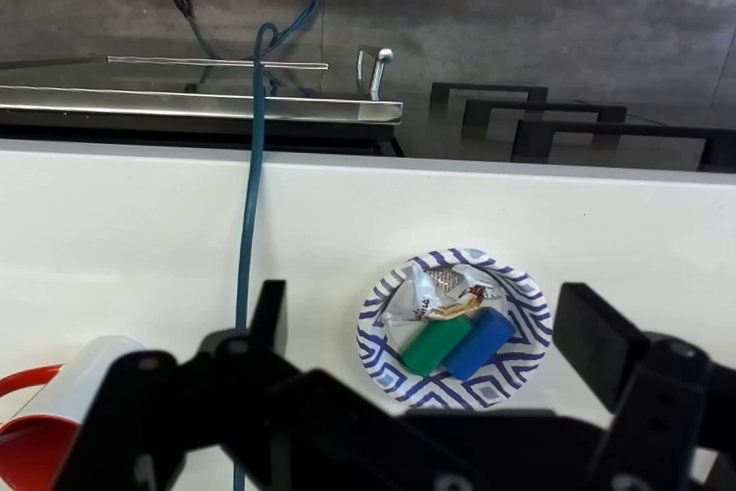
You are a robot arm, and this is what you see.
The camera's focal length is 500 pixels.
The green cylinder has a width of three centimetres.
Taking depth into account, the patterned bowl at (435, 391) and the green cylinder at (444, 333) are six centimetres apart.
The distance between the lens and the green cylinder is forty-one centimetres.
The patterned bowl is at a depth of forty-three centimetres.
